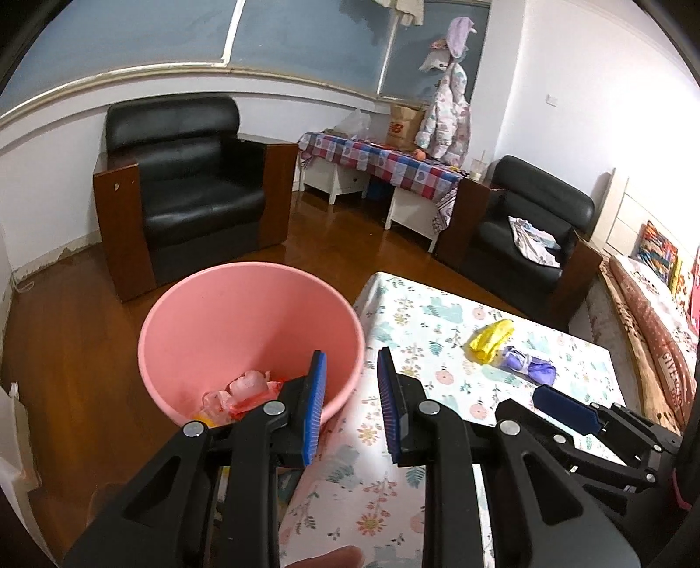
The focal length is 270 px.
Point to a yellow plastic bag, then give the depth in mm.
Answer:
[489,340], 317 mm

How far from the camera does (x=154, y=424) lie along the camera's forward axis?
1.772ft

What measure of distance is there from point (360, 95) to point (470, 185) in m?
1.53

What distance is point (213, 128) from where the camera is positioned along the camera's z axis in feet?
3.84

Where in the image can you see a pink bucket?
(245,314)

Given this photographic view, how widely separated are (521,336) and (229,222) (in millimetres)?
1099

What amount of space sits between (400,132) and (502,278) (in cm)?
125.7

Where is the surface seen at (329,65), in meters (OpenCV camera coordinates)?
(-0.175, -1.792, 1.620)

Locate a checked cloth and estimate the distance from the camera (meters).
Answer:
(381, 161), 1.624 meters

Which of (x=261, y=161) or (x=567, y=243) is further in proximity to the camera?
(x=567, y=243)

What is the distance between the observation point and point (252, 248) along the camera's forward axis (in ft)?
4.15

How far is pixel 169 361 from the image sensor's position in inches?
9.55

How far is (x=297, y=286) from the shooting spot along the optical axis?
0.33 meters

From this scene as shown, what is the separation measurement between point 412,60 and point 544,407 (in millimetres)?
2815

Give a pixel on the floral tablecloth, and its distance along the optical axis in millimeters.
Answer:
(367, 451), 198 millimeters

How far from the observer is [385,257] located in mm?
1542

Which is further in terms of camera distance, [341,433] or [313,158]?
[313,158]

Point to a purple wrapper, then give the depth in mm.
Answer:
[530, 363], 294 mm

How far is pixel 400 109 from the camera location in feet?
5.39

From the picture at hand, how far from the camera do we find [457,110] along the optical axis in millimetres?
1510

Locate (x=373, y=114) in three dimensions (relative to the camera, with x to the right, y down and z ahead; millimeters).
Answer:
(229, -1764, 2324)

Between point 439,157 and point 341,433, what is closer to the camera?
point 341,433
